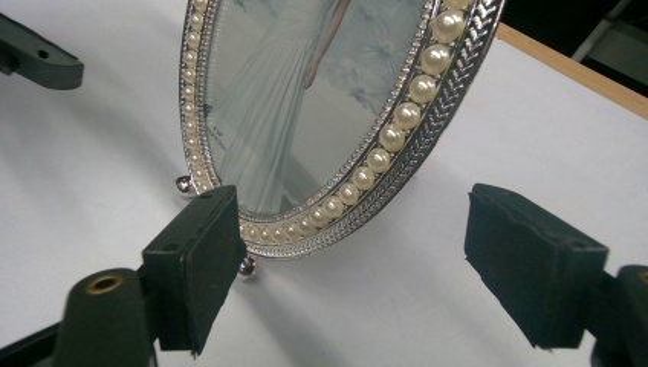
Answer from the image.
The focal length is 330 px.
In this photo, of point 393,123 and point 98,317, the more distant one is point 393,123.
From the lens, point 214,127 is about 0.154 meters away.
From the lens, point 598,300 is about 0.063 meters away.
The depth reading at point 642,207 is 0.232 meters.
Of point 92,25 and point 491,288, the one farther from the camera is point 92,25.
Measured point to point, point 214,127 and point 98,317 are 0.112 meters apart.
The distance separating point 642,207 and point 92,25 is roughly 0.425 meters.
